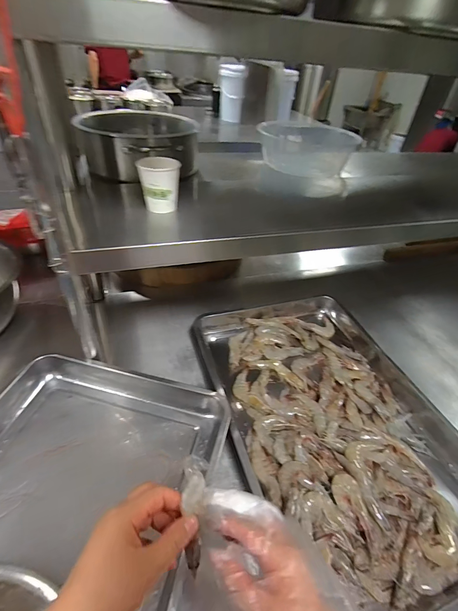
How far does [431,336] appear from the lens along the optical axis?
86.2 cm

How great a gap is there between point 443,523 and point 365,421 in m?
0.18

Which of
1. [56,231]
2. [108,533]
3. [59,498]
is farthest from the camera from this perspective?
[59,498]

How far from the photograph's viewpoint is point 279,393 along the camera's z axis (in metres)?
0.65

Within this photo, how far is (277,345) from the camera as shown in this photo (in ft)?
2.42

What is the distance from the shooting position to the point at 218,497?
1.000 feet

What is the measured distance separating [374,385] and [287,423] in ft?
0.72

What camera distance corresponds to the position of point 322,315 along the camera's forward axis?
858mm

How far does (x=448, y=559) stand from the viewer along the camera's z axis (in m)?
0.45

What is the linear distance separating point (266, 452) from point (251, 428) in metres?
0.05

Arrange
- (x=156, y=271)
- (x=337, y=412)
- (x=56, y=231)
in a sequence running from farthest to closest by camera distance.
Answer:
(x=156, y=271), (x=337, y=412), (x=56, y=231)

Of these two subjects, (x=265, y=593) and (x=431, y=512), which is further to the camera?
(x=431, y=512)

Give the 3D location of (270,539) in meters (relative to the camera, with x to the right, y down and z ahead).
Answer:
(0.035, 0.194, 0.262)

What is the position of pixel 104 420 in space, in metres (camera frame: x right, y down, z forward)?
(-0.226, 0.208, 0.569)

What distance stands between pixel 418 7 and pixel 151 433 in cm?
76.9

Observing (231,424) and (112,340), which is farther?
(112,340)

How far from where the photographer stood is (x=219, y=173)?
976 millimetres

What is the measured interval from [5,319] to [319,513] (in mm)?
752

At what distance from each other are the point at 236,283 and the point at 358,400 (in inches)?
24.01

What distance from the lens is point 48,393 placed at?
0.60 meters

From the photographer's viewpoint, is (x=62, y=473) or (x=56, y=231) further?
(x=62, y=473)

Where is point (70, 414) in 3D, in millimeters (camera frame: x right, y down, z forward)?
(-289, 198, 573)

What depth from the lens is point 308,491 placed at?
48.3 cm
